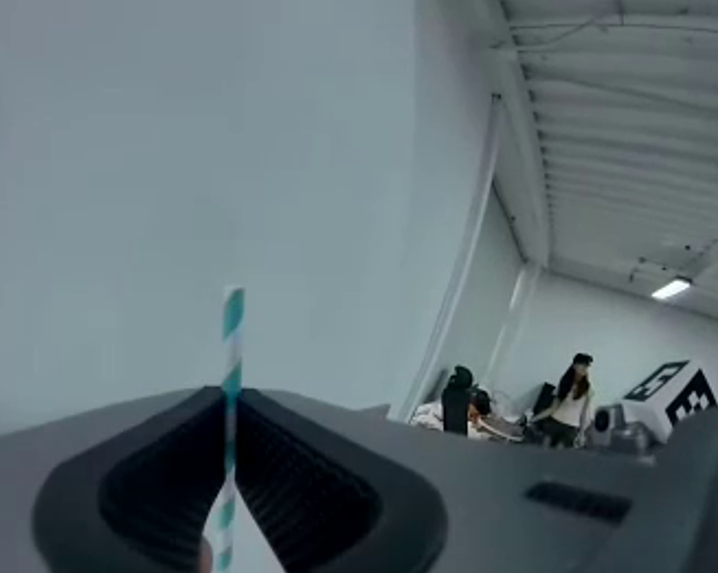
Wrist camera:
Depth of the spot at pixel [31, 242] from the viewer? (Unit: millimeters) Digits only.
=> 297
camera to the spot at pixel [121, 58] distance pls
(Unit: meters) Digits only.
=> 0.320
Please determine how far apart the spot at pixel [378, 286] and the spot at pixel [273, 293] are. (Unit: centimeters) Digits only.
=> 48.9
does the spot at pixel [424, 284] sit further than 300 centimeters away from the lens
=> No.
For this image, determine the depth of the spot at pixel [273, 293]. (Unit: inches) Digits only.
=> 28.7
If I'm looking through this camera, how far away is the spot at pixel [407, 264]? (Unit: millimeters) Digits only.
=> 1291
